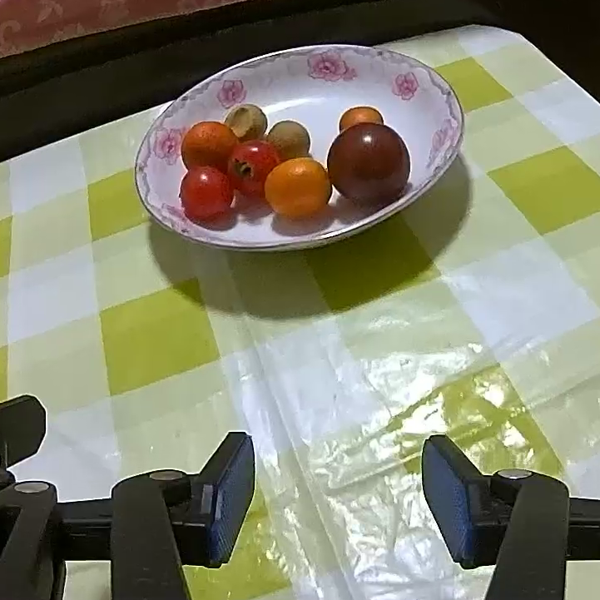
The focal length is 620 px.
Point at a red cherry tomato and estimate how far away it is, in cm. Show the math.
Pixel: (206, 190)
Opposite edges: (206, 166), (206, 221)
Size in pixels = 221 - 166 = 55 px
Real size ~ 2.9 cm
Depth = focal length * real size / size in pixels = 620 * 2.9 / 55 = 32.7 cm
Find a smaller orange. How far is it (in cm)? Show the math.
Pixel: (299, 187)
Opposite edges: (265, 199), (328, 178)
Size in pixels = sqrt((328 - 265)**2 + (199 - 178)**2) = 66 px
Real size ~ 3.4 cm
Depth = focal length * real size / size in pixels = 620 * 3.4 / 66 = 31.9 cm
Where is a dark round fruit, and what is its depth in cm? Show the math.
Pixel: (369, 156)
Opposite edges: (327, 164), (409, 164)
Size in pixels = 409 - 327 = 82 px
Real size ~ 4.0 cm
Depth = focal length * real size / size in pixels = 620 * 4.0 / 82 = 30.2 cm
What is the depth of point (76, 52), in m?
0.383
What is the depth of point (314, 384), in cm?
26.2
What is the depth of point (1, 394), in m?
0.273
